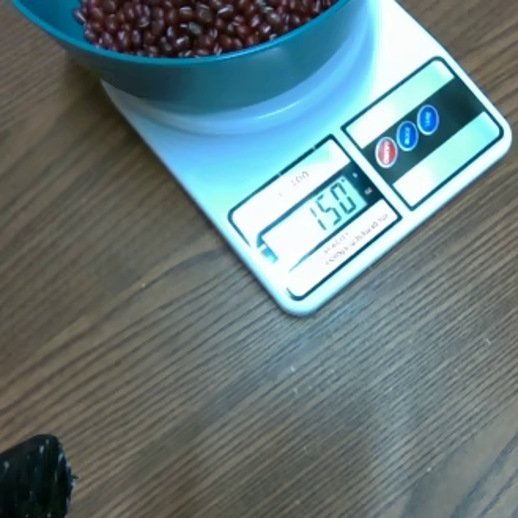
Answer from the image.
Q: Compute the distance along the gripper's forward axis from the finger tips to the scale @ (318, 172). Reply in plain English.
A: Along where the gripper points, the separation between its tips and the scale @ (318, 172) is 182 millimetres.
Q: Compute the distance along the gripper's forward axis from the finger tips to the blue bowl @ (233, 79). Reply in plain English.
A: Along where the gripper points, the separation between its tips and the blue bowl @ (233, 79) is 136 millimetres.
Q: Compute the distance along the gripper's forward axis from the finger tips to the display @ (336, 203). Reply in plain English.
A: Along where the gripper points, the separation between its tips and the display @ (336, 203) is 174 millimetres.
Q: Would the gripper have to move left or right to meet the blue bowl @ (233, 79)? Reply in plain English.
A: The blue bowl @ (233, 79) lies to the gripper's left.
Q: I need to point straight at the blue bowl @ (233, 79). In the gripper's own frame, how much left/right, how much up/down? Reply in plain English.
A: To center the blue bowl @ (233, 79) on the tool axis, the gripper moves 31 millimetres to the left and 57 millimetres up.
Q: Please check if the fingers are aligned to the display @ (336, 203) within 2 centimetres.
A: Yes
